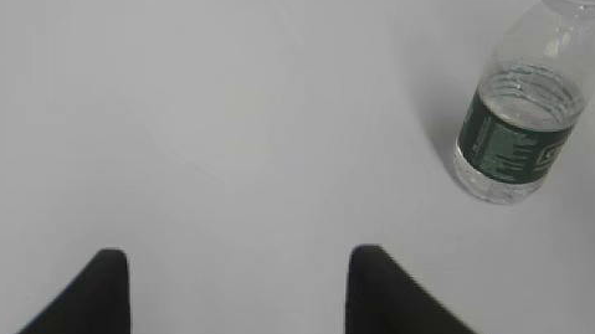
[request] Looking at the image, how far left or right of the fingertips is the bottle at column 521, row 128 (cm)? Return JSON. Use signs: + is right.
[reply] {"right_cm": 16.6}
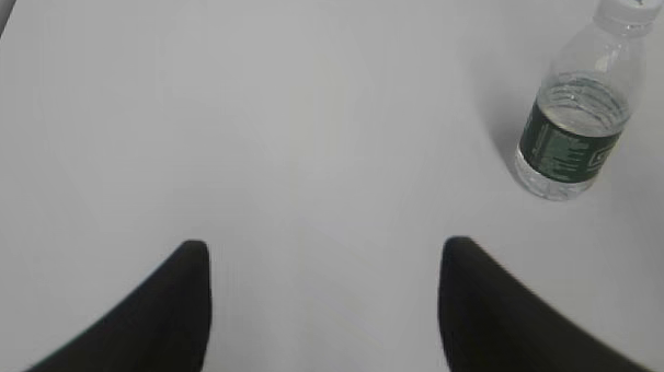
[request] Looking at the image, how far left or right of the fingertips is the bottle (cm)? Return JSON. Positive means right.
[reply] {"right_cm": 16.7}
